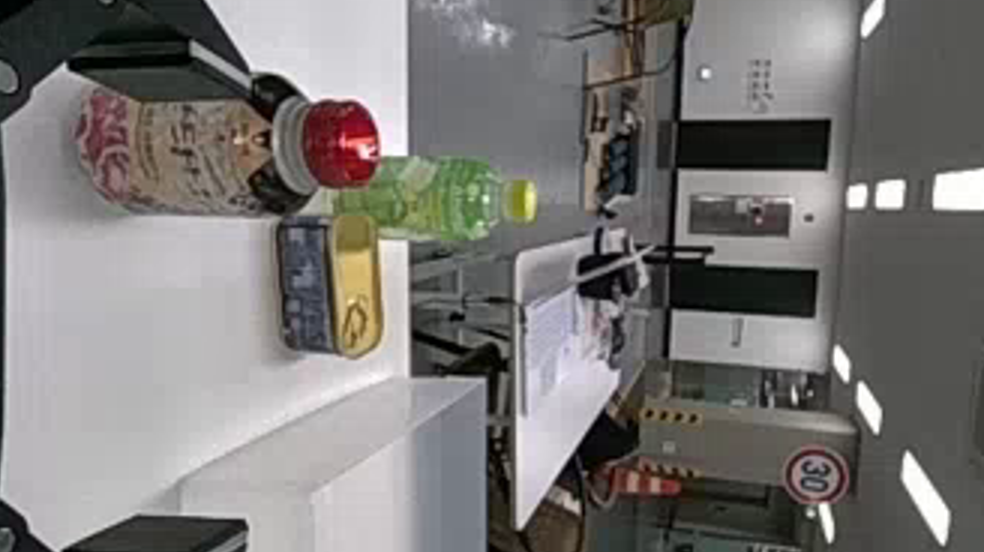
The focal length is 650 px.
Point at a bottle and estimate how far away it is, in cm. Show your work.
Location: (229, 157)
Opposite edges: (79, 145), (379, 145)
Apparent size = 379 - 79 = 300 px
Real size ≈ 13.1 cm
Distance = focal length · real size / apparent size = 650 · 13.1 / 300 = 28.4 cm
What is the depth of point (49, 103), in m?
0.279
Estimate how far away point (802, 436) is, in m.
7.274
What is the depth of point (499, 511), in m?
1.688
